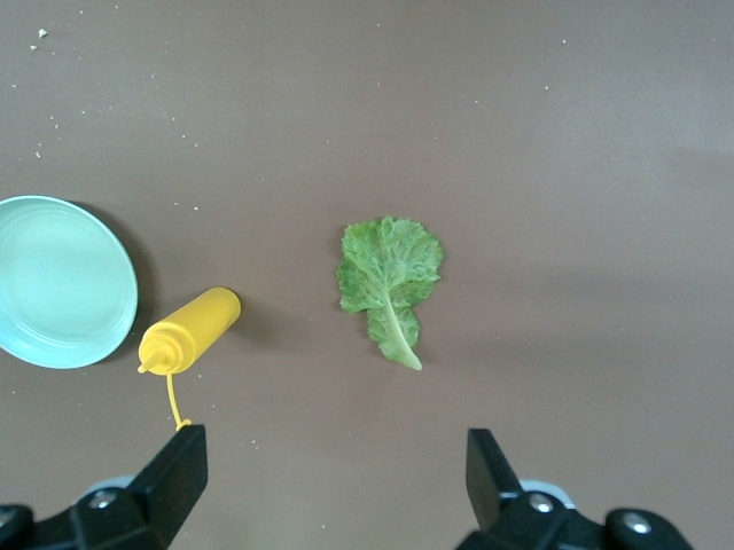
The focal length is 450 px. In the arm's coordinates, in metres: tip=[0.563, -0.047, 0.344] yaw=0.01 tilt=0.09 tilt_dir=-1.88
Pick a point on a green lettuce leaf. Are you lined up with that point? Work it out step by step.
Green lettuce leaf: pixel (388, 268)
Spot straight below the gripper: (365, 272)
Gap right in the image ≈ 0.025 m
Gap up in the image ≈ 0.004 m
Image right, in the arm's axes = (cos(yaw), sin(yaw)) = (cos(0.01), sin(0.01)) = (1.000, 0.010)
Image up, in the arm's axes = (-sin(yaw), cos(yaw)) = (-0.010, 1.000)
Move = gap right · image right + gap up · image up = 0.025 · (1.000, 0.010) + 0.004 · (-0.010, 1.000) = (0.025, 0.004) m
New position = tip + move = (0.563, -0.047) + (0.025, 0.004) = (0.588, -0.043) m
Distance to move = √(0.025² + 0.004²) = 0.025 m
Lined up (within 0.02 m)? 0.025 ≥ 0.02, so no
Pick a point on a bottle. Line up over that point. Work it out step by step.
Bottle: pixel (177, 340)
Spot straight below the gripper: (365, 272)
Gap right in the image ≈ -0.154 m
Gap up in the image ≈ -0.034 m
Image right, in the arm's axes = (cos(yaw), sin(yaw)) = (cos(0.01), sin(0.01)) = (1.000, 0.010)
Image up, in the arm's axes = (-sin(yaw), cos(yaw)) = (-0.010, 1.000)
Move = gap right · image right + gap up · image up = -0.154 · (1.000, 0.010) + (-0.034) · (-0.010, 1.000) = (-0.154, -0.036) m
New position = tip + move = (0.563, -0.047) + (-0.154, -0.036) = (0.409, -0.083) m
Distance to move = √((-0.154)² + (-0.036)²) = 0.158 m
Lined up before the move (within 0.02 m)? 0.158 ≥ 0.02, so no
